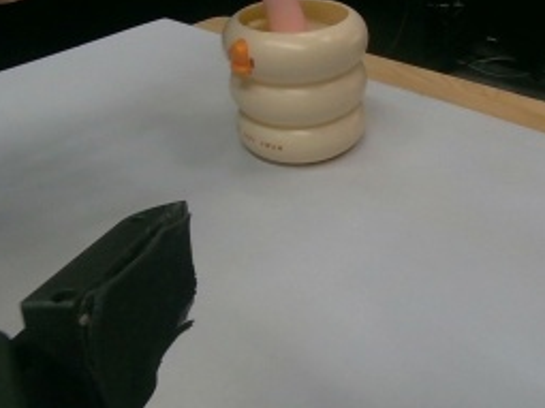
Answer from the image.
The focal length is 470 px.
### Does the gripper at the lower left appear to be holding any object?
No visible object held.

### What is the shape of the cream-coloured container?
It is a round container shaped like three stacked, bulging rings.

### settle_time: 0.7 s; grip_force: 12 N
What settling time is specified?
The specified settling time is 0.7 s.

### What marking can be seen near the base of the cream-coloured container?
There is a line of small, dark lettering near its base.

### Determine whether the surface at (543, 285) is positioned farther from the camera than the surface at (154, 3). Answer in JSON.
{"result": false}

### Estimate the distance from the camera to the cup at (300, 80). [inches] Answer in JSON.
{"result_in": 12.0}

